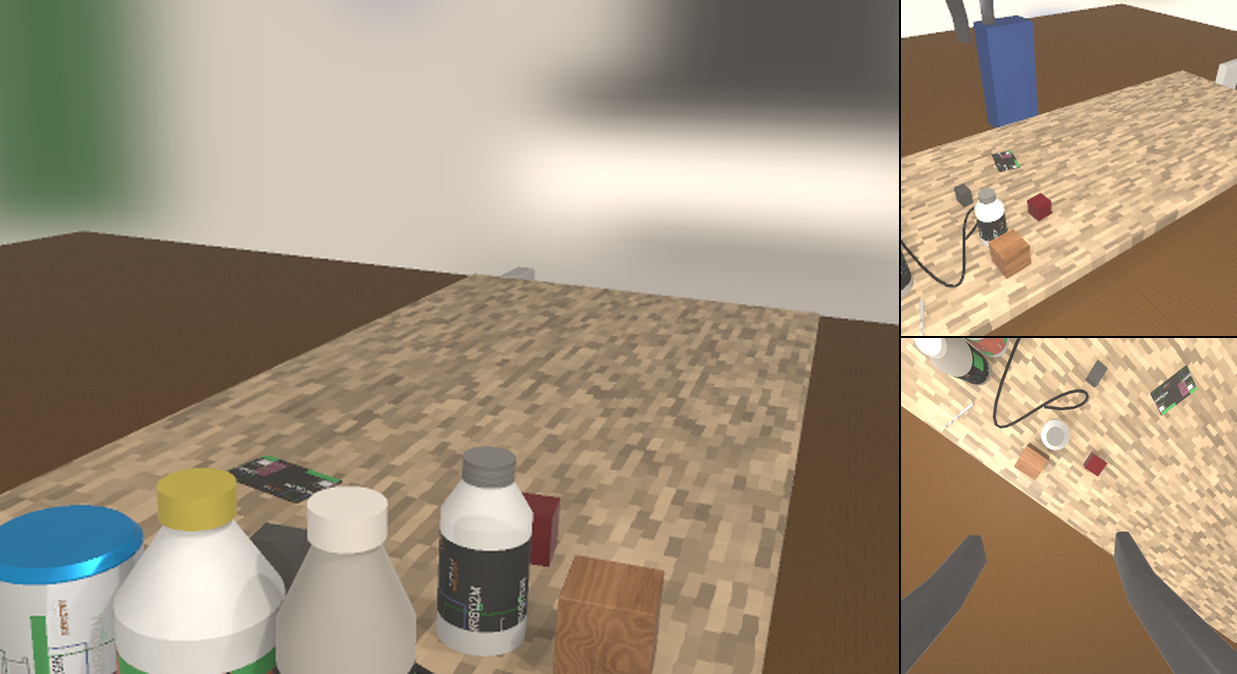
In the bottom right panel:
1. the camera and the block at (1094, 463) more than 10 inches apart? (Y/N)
Y
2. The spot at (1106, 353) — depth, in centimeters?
Close to 39.2 centimeters.
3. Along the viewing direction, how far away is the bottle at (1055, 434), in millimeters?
Approximately 342 millimeters.
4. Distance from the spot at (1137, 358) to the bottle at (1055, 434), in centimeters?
Around 23.6 centimeters, point to point.
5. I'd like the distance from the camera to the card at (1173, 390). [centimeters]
Maybe 42.1 centimeters.
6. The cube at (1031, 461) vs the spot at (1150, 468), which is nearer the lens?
That's the cube at (1031, 461).
